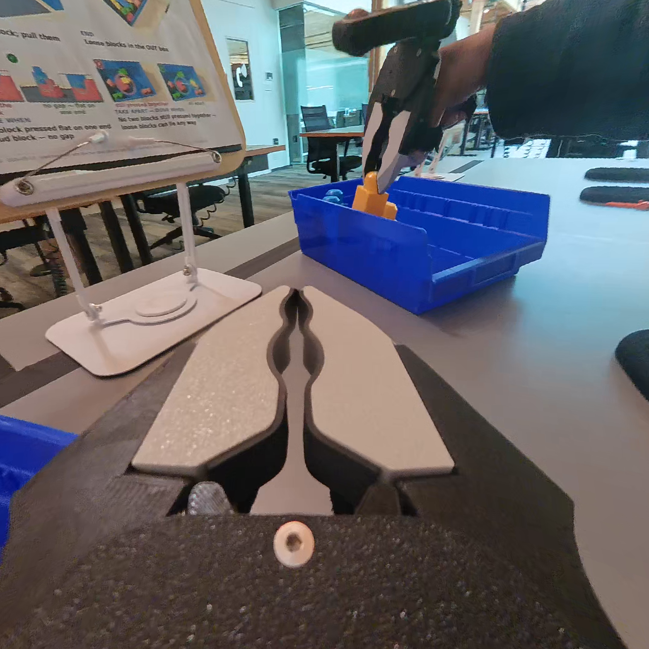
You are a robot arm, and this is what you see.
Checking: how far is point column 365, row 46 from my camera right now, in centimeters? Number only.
31.2
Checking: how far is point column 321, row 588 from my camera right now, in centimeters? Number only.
4.6
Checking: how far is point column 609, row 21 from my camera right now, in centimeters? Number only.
29.2
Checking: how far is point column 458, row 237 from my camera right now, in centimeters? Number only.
52.4
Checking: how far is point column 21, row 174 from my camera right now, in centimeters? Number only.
24.8
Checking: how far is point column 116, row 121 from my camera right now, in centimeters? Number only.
30.1
